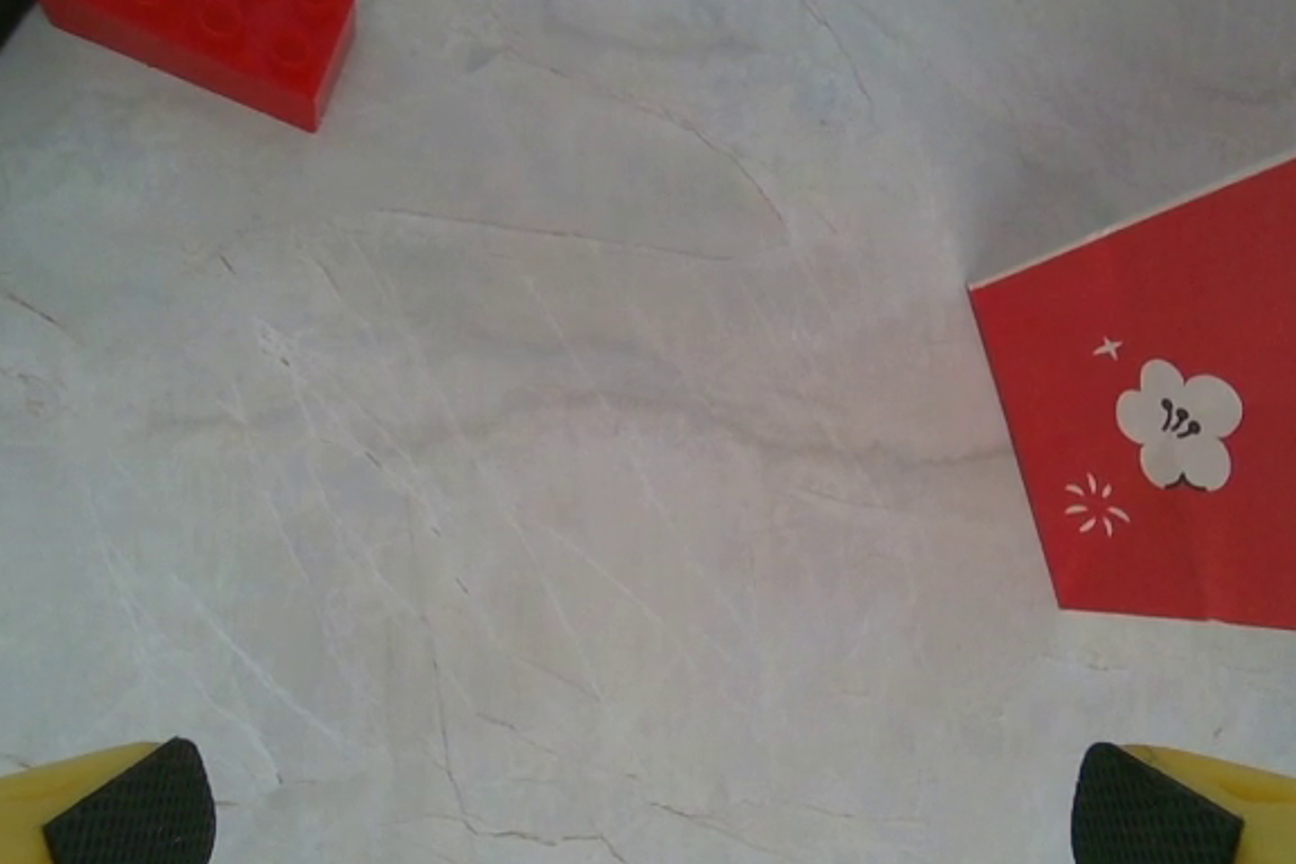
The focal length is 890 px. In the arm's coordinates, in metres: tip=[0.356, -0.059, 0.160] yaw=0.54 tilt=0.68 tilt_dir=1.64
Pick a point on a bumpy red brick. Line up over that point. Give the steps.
Bumpy red brick: at (199, 16)
Spot straight below the gripper: (448, 670)
Gap right in the picture: about -0.063 m
Gap up in the picture: about 0.151 m
Picture right, in the arm's axes = (cos(yaw), sin(yaw)) = (cos(0.54), sin(0.54)) = (0.858, 0.514)
Picture up, in the arm's axes = (-sin(yaw), cos(yaw)) = (-0.514, 0.858)
Move = gap right * picture right + gap up * picture up = -0.063 * (0.858, 0.514) + 0.151 * (-0.514, 0.858) = (-0.132, 0.097) m
Target = tip + move = (0.356, -0.059) + (-0.132, 0.097) = (0.224, 0.038) m
Distance to move = sqrt((-0.132)^2 + 0.097^2) = 0.164 m
Lined up before the move (within 0.02 m)? 0.164 >= 0.02, so no
